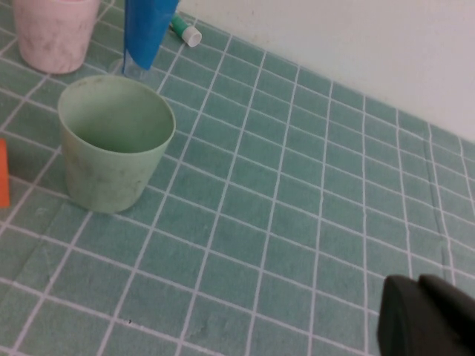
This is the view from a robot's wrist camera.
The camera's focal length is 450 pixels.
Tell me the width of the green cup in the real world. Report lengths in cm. 7.4
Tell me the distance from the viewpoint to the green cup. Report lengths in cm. 36.0
